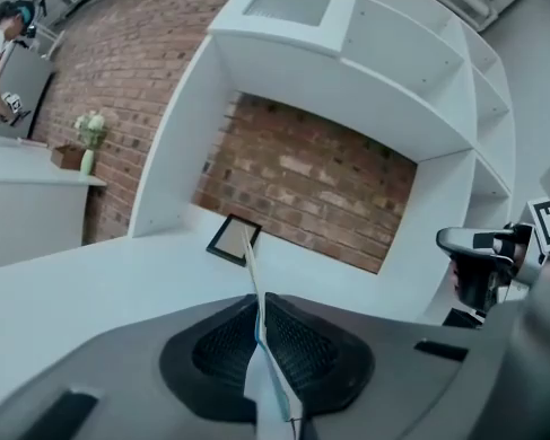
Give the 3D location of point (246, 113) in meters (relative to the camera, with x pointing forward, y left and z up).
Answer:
(0.549, 0.096, 0.390)

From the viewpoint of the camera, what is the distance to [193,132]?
1.232ft

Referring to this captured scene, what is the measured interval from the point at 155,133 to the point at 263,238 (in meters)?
0.62

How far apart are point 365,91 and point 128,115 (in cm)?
94.1

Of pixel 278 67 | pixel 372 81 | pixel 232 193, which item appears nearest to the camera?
pixel 372 81

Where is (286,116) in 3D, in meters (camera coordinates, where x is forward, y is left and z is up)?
(0.550, -0.047, 0.367)

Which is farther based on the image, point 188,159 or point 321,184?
point 321,184

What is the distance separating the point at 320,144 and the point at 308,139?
4.4 centimetres

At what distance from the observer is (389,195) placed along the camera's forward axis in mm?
581

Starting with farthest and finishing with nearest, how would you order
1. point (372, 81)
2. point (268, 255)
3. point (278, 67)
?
point (268, 255)
point (278, 67)
point (372, 81)

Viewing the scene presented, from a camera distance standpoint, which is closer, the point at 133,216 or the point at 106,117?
the point at 133,216

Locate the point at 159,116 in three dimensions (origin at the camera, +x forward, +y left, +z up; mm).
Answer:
(546, 475, 436)

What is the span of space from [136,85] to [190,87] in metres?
0.65

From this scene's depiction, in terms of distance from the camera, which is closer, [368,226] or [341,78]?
[341,78]

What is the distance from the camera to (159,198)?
0.35 metres

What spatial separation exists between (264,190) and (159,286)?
437 mm

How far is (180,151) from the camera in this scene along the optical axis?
35.7 centimetres

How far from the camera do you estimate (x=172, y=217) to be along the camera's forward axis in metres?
0.44

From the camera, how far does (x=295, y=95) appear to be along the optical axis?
424 millimetres

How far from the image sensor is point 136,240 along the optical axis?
30.0 cm

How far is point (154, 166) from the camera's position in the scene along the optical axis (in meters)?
0.29

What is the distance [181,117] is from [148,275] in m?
0.33

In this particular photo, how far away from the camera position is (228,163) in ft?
1.88
